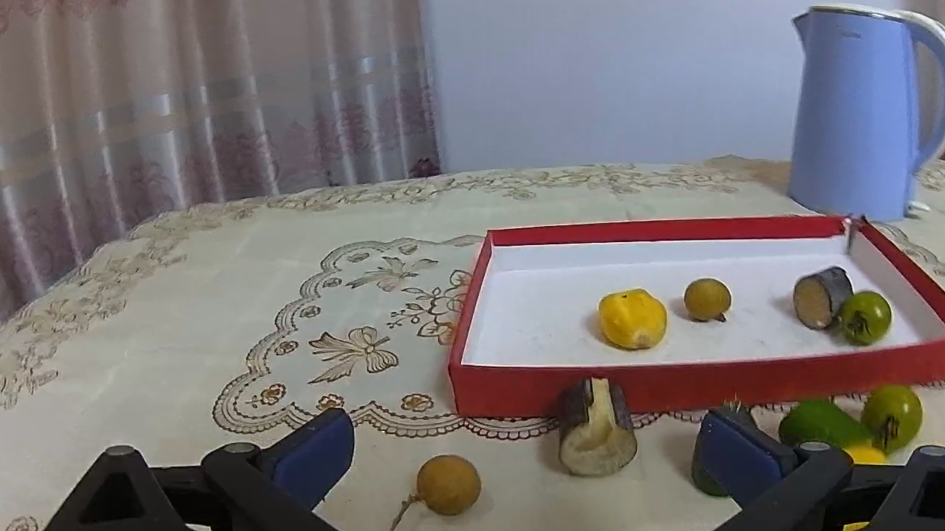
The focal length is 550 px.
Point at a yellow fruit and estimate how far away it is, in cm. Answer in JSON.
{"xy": [632, 319], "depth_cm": 32.0}
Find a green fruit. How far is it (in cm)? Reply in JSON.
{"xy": [864, 317], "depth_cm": 29.6}
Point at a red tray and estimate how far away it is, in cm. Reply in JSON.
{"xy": [709, 385], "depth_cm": 26.4}
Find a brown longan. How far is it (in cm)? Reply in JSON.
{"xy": [707, 298], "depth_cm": 34.1}
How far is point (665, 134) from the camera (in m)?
1.251
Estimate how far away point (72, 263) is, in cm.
64.4
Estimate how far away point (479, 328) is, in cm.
35.4
